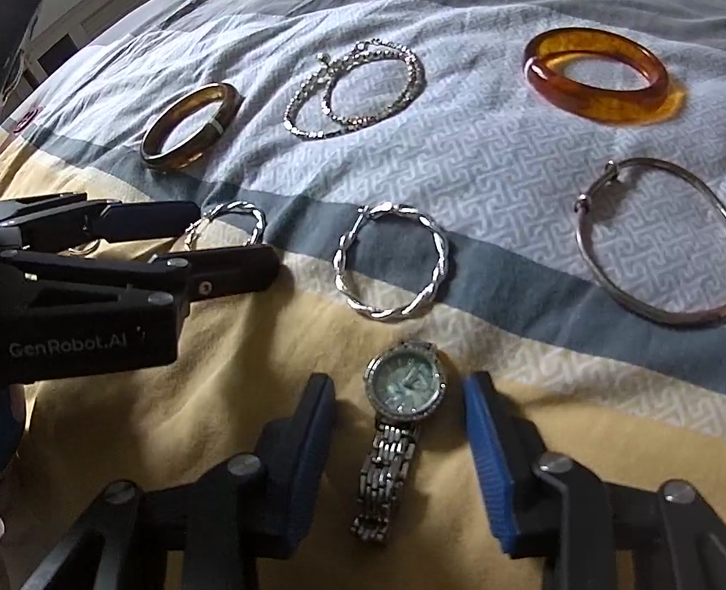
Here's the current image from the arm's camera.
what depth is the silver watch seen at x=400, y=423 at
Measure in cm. ~11 centimeters
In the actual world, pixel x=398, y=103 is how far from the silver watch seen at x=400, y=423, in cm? ~14 centimeters
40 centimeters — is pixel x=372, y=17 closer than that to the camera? yes
